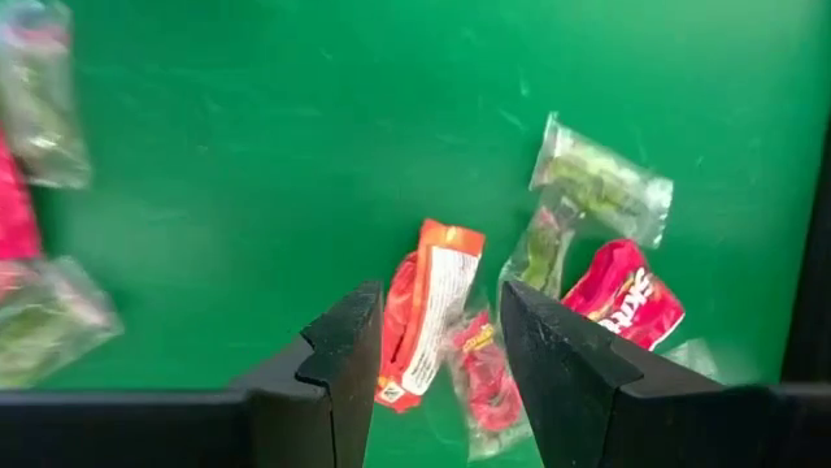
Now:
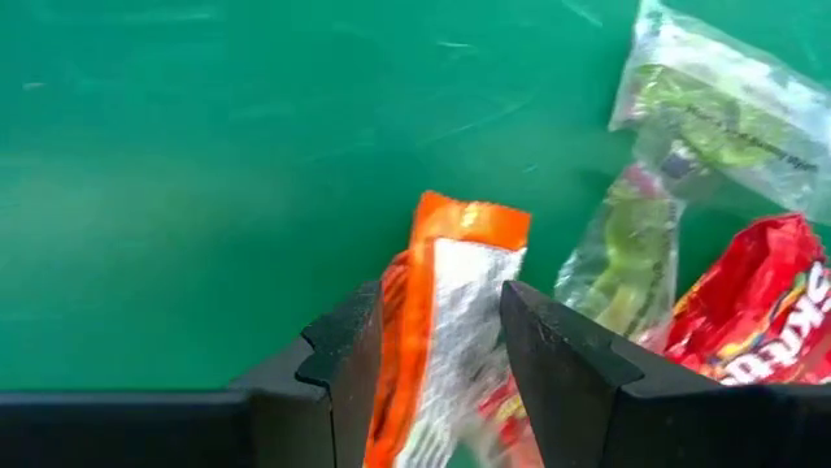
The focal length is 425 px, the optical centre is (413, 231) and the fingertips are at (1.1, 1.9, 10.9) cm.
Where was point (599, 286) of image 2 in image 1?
[523, 277]
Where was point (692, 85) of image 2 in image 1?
[572, 167]
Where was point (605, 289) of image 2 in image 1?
[525, 278]
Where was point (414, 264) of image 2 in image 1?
[419, 259]
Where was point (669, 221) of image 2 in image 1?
[557, 240]
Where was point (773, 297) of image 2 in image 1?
[616, 285]
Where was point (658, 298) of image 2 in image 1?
[550, 281]
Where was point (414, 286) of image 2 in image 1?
[419, 271]
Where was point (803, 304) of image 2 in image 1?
[633, 291]
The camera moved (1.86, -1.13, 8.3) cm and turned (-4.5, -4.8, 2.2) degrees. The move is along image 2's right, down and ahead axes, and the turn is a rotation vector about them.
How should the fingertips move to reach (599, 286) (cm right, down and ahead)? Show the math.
Same point in image 1: (523, 277)
Lens distortion: small
Corrected for the turn = (523, 277) rotated by (4.5, 4.8, -2.2) degrees = (562, 239)
Disparity in y = 239 − 286 = -47 px
Pixels from centre = 239 − 231 = 8 px
Depth = (focal length × move down − pixels from centre × move ahead) / disparity = (425 × (-1.13) − 8 × 8.3) / (-47) = (-480.25 − 66.4) / (-47) = -546.65 / (-47) = 11.6 cm
Right of the camera = (x − centre x) × depth / focal length = (599 − 413) × 11.6 / 425 = 5.1 cm
Down from the camera = (y − centre y) × depth / focal length = (286 − 231) × 11.6 / 425 = 1.5 cm
From the fingertips = (right, down, depth) − fingertips = (5.1, 1.5, 11.6) − (1.1, 1.9, 10.9) = (4.0, -0.4, 0.7) cm
Between the fingers? maybe
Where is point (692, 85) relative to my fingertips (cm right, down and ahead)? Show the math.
Same point in image 1: (572, 167)
Lens distortion: small
Corrected for the turn = (572, 167) rotated by (4.5, 4.8, -2.2) degrees = (614, 122)
Disparity in x = 614 − 692 = -78 px
Pixels from centre = 614 − 413 = 201 px
Depth = (focal length × move right − pixels from centre × move ahead) / disparity = (425 × 1.86 − 201 × 8.3) / (-78) = (790.5 − 1668.3) / (-78) = -877.8 / (-78) = 11.3 cm
Right of the camera = (x − centre x) × depth / focal length = (692 − 413) × 11.3 / 425 = 7.4 cm
Down from the camera = (y − centre y) × depth / focal length = (85 − 231) × 11.3 / 425 = -3.9 cm
From the fingertips = (right, down, depth) − fingertips = (7.4, -3.9, 11.3) − (1.1, 1.9, 10.9) = (6.3, -5.8, 0.4) cm
Between the fingers? no
